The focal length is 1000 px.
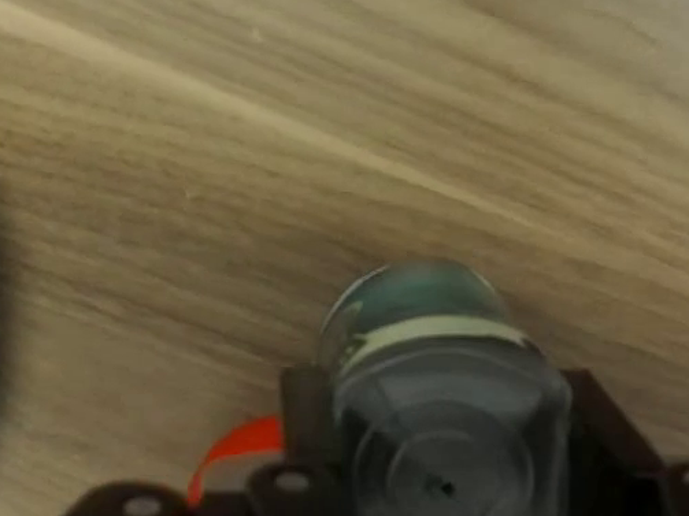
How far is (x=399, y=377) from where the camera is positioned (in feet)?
0.50

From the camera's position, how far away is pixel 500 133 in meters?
0.25

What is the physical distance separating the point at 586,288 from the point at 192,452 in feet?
0.38

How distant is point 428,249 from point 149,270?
7.4cm

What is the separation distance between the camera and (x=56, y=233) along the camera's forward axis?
0.871 feet

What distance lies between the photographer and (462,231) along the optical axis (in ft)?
0.85

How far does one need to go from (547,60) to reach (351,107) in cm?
4.8

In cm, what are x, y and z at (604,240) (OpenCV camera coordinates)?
(6.4, -0.4, 25.8)

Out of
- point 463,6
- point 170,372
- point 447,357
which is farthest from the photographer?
point 170,372

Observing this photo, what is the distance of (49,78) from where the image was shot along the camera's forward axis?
25.5 centimetres

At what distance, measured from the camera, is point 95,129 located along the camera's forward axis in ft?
0.84

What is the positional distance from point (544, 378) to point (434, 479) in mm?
22

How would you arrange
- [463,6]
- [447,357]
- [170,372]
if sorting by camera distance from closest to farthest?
[447,357] < [463,6] < [170,372]

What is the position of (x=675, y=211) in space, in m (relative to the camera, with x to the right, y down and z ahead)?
(0.081, -0.011, 0.255)

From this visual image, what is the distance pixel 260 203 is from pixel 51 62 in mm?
65

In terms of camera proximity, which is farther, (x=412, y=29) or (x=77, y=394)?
(x=77, y=394)

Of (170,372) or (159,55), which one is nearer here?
(159,55)

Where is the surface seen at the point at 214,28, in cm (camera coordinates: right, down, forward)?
(-3.3, -5.7, 24.9)

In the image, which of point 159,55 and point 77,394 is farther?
point 77,394

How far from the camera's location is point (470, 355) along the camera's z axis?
15.2 centimetres

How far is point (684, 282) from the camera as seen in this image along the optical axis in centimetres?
26.0

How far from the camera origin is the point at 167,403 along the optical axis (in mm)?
277
